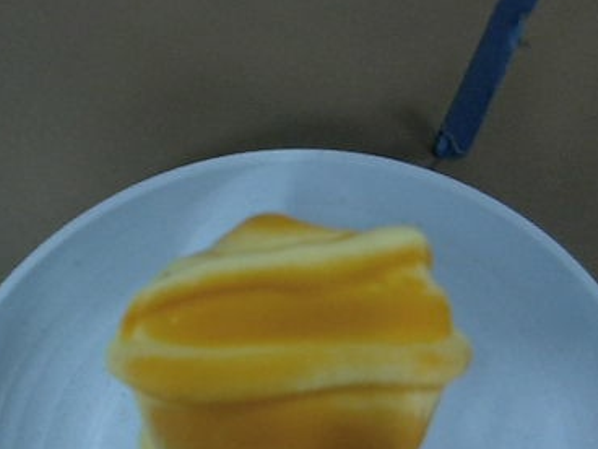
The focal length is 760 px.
Give an estimate of the distance between the surface at (x=88, y=43) and the bread at (x=285, y=370). Answer in cm. Number only. -> 13.1
What depth does the camera see the surface at (x=345, y=23) at in cm? Number only. -> 22.0
